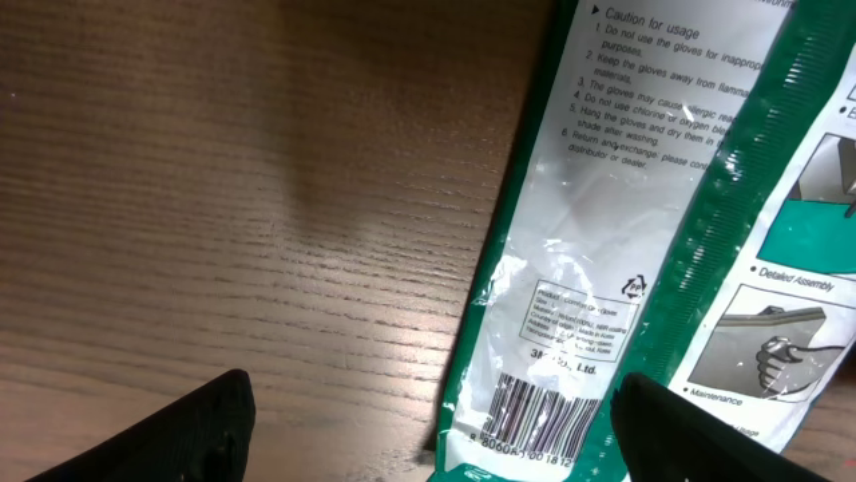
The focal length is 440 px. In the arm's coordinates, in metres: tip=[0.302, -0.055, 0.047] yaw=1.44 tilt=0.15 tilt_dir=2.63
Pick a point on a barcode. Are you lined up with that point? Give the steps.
Barcode: pixel (539, 422)
Where the gripper would land: (419, 292)
Gap right in the image ≈ 0.042 m
Gap up in the image ≈ -0.046 m
Image right, in the arm's axes = (cos(yaw), sin(yaw)) = (cos(1.44), sin(1.44)) = (0.130, 0.991)
Image up, in the arm's axes = (-sin(yaw), cos(yaw)) = (-0.991, 0.130)
Move = gap right × image right + gap up × image up = 0.042 × (0.130, 0.991) + (-0.046) × (-0.991, 0.130) = (0.051, 0.036) m
Goal = tip + move = (0.302, -0.055) + (0.051, 0.036) = (0.353, -0.019) m
Distance to move = √(0.051² + 0.036²) = 0.062 m
Lined up (within 0.02 m)? 0.062 ≥ 0.02, so no
